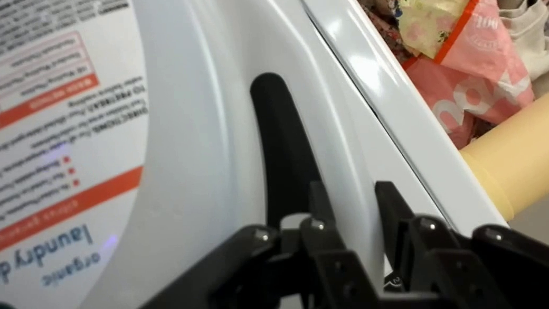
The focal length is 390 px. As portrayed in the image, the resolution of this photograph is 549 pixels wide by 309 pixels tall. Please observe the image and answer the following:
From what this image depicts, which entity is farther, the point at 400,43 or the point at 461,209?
the point at 400,43

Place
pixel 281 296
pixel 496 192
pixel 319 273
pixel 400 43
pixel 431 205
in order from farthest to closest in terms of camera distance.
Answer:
pixel 400 43 → pixel 496 192 → pixel 431 205 → pixel 281 296 → pixel 319 273

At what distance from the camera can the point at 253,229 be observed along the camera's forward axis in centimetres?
12.0

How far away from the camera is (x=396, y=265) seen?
13.9cm

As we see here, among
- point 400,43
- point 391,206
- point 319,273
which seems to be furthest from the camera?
point 400,43

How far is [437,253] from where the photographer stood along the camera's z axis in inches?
4.02

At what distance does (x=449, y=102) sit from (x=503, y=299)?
47.9 centimetres

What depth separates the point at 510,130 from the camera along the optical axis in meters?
0.420

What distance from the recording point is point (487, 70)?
0.469 meters

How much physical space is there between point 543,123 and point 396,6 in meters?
0.213

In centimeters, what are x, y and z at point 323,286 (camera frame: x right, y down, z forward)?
(1.1, 3.1, 9.0)

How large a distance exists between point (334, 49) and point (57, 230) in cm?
21.0

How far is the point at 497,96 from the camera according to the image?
49.1cm

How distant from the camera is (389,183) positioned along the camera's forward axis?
16.1 cm

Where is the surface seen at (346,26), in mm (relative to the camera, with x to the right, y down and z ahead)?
(52, -93, 282)

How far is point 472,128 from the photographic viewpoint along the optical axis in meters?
0.528

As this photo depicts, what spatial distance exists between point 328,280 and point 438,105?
49.1 cm

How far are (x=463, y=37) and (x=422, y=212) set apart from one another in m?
0.281

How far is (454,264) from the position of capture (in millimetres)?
97

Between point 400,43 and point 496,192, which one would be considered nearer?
point 496,192

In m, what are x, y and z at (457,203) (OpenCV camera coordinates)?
(0.131, 0.035, 0.276)

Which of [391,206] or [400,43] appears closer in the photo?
[391,206]

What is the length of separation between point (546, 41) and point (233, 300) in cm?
67.6
